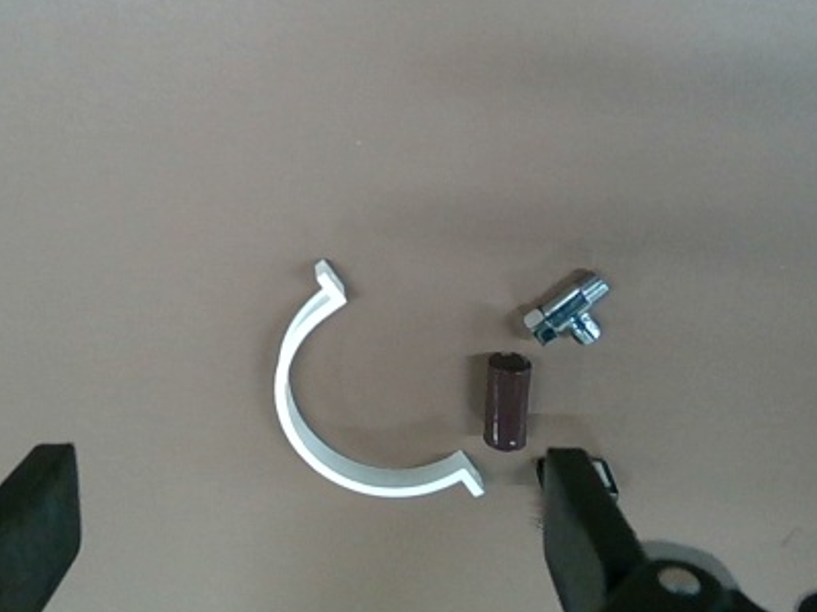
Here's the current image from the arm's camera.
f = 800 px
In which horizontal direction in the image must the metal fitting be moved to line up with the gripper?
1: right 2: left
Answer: 2: left
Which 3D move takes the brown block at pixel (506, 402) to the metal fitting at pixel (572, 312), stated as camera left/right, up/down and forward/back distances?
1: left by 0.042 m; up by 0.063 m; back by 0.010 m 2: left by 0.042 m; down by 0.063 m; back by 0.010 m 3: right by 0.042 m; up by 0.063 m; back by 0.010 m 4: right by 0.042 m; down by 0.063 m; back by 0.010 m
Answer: 3: right by 0.042 m; up by 0.063 m; back by 0.010 m
